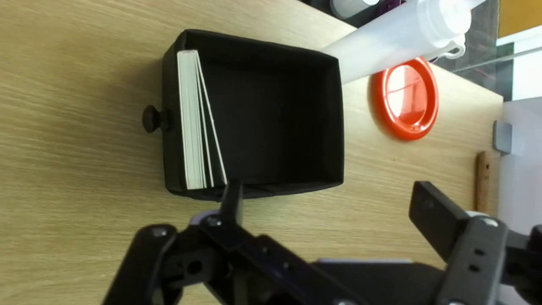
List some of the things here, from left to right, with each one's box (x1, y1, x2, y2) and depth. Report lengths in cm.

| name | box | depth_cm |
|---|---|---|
| black fabric box | [162, 30, 344, 201] | 35.0 |
| white book | [177, 50, 227, 190] | 20.4 |
| white plastic container | [321, 0, 484, 84] | 26.8 |
| red round lid | [372, 58, 439, 141] | 46.8 |
| wooden block | [475, 151, 491, 214] | 55.4 |
| white plastic container | [498, 97, 542, 305] | 57.1 |

